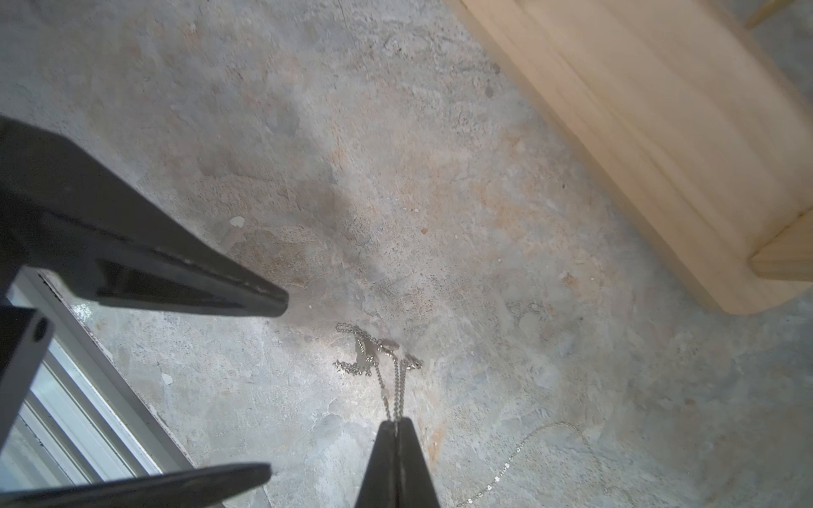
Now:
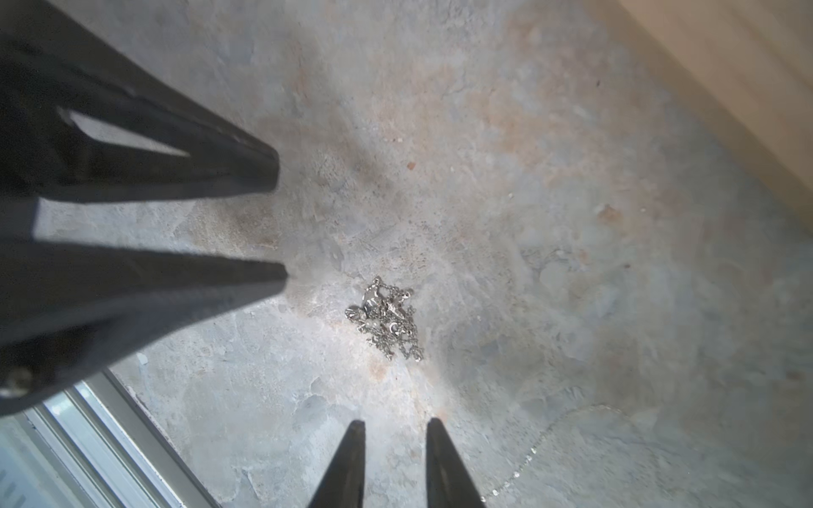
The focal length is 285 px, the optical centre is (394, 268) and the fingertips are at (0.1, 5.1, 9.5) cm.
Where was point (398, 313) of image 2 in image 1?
[407, 347]
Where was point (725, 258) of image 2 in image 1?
[645, 317]
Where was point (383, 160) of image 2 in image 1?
[402, 224]
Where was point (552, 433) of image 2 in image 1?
[525, 445]
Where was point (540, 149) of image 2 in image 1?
[522, 228]
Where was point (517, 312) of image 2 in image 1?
[501, 349]
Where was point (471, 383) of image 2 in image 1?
[464, 405]
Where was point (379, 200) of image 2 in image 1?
[397, 255]
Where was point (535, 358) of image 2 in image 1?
[513, 386]
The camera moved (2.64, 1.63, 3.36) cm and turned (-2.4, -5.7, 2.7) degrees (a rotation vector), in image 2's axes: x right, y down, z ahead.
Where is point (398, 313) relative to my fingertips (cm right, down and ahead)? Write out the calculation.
Same point in image 1: (407, 347)
Lens distortion: small
Corrected for the turn = (407, 347) rotated by (2.4, 5.7, -2.7) degrees = (439, 334)
Parallax in x = 439 − 398 = 41 px
Pixels from centre = 439 − 394 = 45 px
Depth = (focal length × move right − pixels from centre × move ahead) / parallax = (285 × 2.64 − 45 × 3.36) / 41 = (752.4 − 151.2) / 41 = 601.2 / 41 = 14.7 cm
Right of the camera ≈ 0.3 cm
Down from the camera ≈ 2.2 cm
Offset = (right, down, depth) − fingertips = (0.3, 2.2, 14.7) − (0.1, 5.1, 9.5) = (0.2, -2.9, 5.2) cm
Between the fingers? no
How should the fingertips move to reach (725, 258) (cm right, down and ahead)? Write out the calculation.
Same point in image 1: (645, 317)
Lens distortion: small, but non-square pixels can throw off triangulation
Estimated depth ≈ 11.9 cm
Right of the camera = (x − centre x) × depth / focal length = (725 − 394) × 11.9 / 285 = 13.8 cm
Down from the camera = (y − centre y) × depth / focal length = (258 − 268) × 11.9 / 285 = -0.4 cm
Offset = (right, down, depth) − fingertips = (13.8, -0.4, 11.9) − (0.1, 5.1, 9.5) = (13.7, -5.5, 2.4) cm
Between the fingers? no
